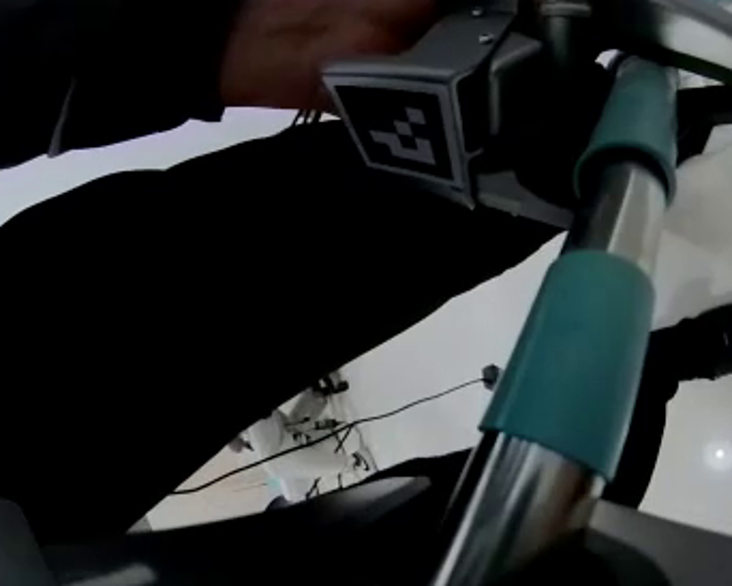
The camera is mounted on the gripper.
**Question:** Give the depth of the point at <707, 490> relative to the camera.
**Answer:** 292 mm

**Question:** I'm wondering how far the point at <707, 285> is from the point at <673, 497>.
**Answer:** 406 mm

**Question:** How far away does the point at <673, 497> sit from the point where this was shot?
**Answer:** 347 mm

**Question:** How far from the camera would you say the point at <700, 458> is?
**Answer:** 311 mm

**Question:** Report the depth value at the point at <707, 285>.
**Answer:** 328 mm

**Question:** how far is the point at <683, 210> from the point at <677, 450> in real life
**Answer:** 427 mm

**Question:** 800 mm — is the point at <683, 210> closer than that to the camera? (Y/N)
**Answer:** Y

